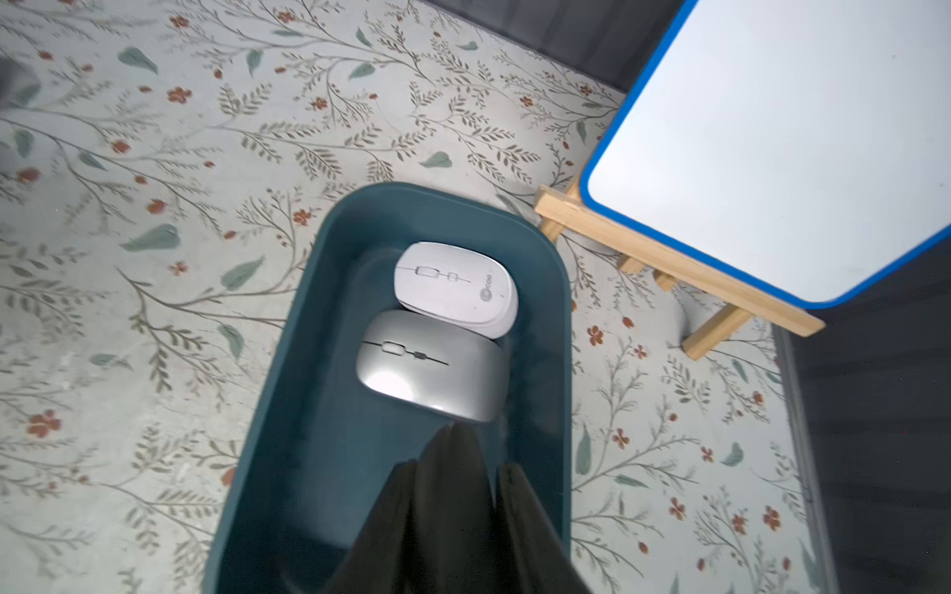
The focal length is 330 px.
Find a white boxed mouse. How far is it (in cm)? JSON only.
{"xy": [453, 285], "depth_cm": 24.0}
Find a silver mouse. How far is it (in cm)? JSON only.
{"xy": [431, 364], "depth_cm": 22.2}
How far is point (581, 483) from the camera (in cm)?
24.9
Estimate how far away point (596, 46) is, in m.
0.40
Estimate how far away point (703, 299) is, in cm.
34.4
